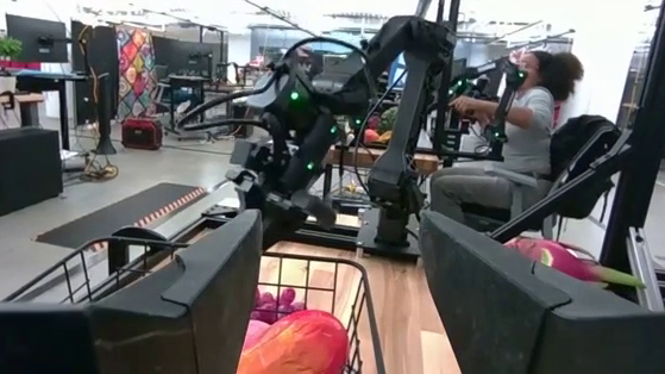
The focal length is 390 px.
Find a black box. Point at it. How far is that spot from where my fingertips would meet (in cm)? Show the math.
Where the fingertips would meet: pixel (348, 230), depth ~ 11.0 cm
Black box: pixel (13, 159), depth ~ 280.4 cm
Forward = object depth - fingertip depth = 280.4 - 11.0 = 269.4 cm
Right of the fingertips ~ -221.0 cm
Down from the fingertips ~ -4.5 cm
Total distance = sqrt(forward**2 + right**2 + down**2) = sqrt(269.4**2 + (-221.0)**2 + (-4.5)**2) = 348.5 cm
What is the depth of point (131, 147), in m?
4.906
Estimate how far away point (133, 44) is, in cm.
509.0
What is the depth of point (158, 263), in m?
0.604
